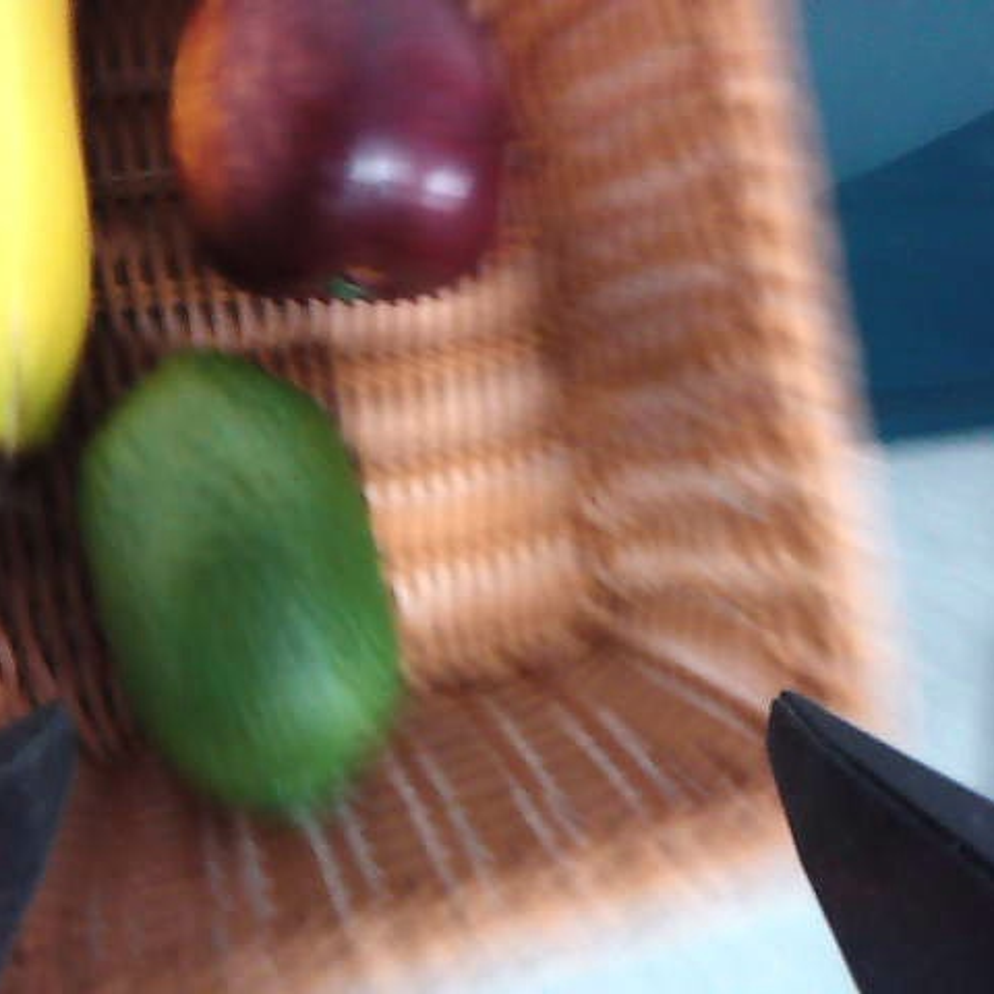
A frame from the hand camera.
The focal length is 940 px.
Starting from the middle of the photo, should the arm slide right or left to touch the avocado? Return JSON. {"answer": "left"}
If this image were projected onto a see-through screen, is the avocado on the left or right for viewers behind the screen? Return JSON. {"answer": "right"}
